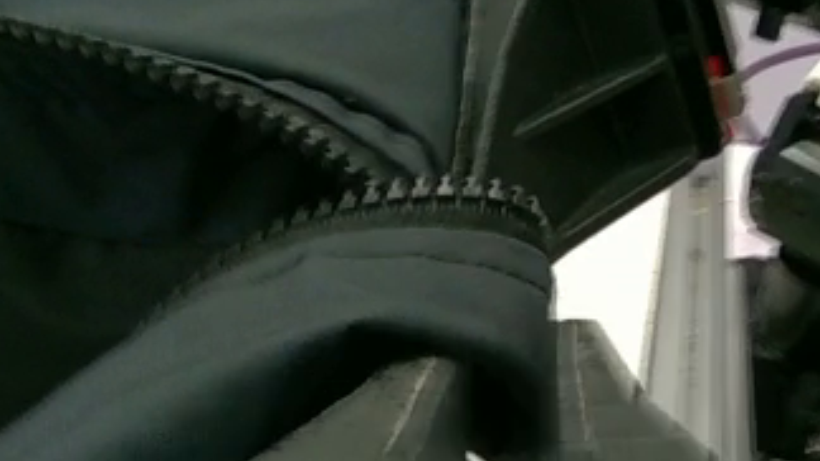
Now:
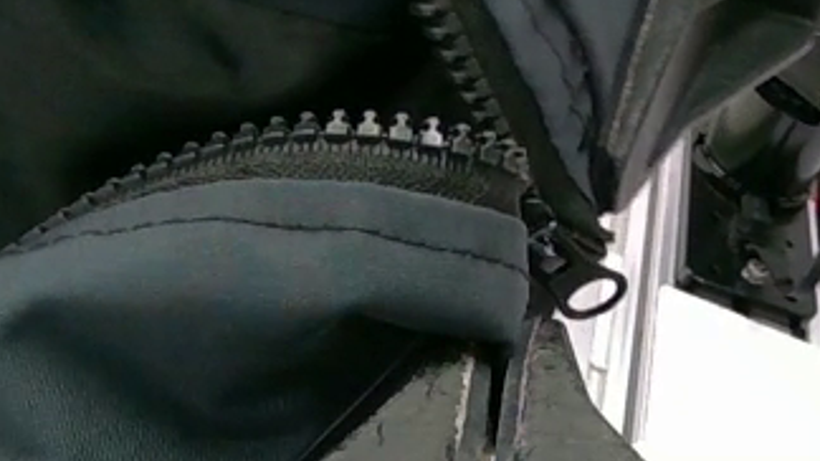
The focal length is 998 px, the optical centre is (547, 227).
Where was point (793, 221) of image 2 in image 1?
out of view
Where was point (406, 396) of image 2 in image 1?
on the gripper
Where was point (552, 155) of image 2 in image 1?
moved
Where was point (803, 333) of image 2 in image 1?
out of view
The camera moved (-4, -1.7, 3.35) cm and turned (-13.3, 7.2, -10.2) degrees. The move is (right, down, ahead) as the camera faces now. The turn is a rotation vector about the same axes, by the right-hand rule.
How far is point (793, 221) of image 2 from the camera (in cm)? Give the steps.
Match in image 1: out of view, so can't triangulate
Depth: about 52.9 cm
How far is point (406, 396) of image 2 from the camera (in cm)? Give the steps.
Match in image 1: it moves with the camera, so can't triangulate
Depth: about 10.8 cm
